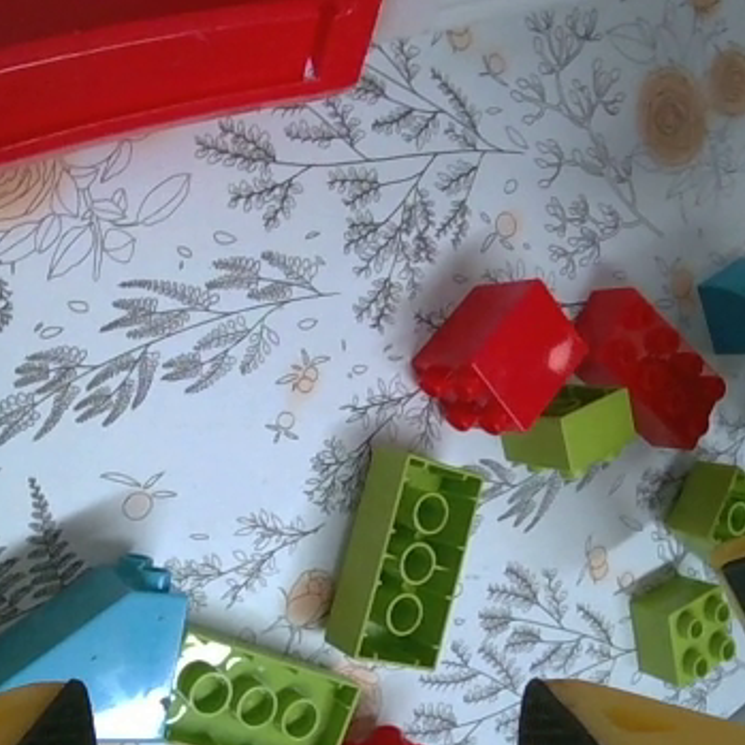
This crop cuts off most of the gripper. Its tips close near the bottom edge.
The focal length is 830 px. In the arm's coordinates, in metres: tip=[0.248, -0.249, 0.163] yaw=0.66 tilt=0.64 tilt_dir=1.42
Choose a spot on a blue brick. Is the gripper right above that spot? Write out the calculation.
Blue brick: pixel (109, 632)
Going straight down, the gripper lands at: (45, 532)
Gap right in the picture ~ 0.009 m
Gap up in the picture ~ -0.021 m
Picture right, in the arm's axes = (cos(yaw), sin(yaw)) = (cos(0.66), sin(0.66)) = (0.790, 0.613)
Picture up, in the arm's axes = (-sin(yaw), cos(yaw)) = (-0.613, 0.790)
Move = gap right * picture right + gap up * picture up = 0.009 * (0.790, 0.613) + (-0.021) * (-0.613, 0.790) = (0.020, -0.011) m
Goal = tip + move = (0.248, -0.249) + (0.020, -0.011) = (0.268, -0.260) m
Length of the move = sqrt(0.020**2 + (-0.011)**2) = 0.023 m
Lined up (within 0.02 m)? 0.023 >= 0.02, so no
